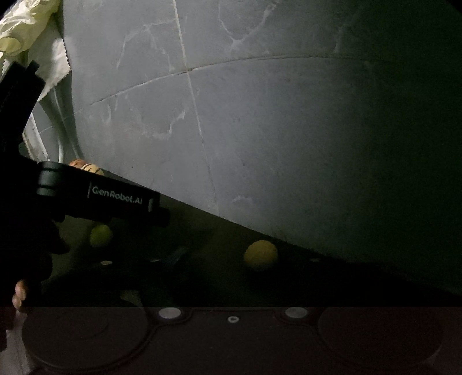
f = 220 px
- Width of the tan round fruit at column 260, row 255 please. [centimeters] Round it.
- Approximately 3 cm
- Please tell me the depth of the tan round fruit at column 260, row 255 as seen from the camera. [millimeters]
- Approximately 149 mm
